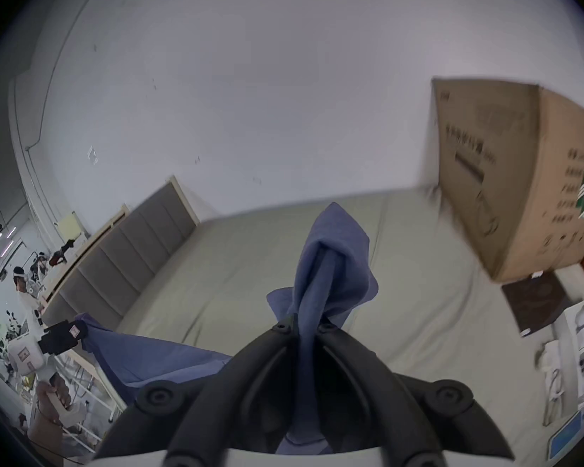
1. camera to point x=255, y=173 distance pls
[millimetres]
1036 millimetres
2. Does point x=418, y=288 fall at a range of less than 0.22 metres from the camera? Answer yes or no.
no
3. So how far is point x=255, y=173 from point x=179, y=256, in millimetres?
637 millimetres
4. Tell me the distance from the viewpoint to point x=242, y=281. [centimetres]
69.9 centimetres
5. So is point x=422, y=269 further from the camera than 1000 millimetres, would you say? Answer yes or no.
no
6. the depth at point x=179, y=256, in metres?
1.030 metres
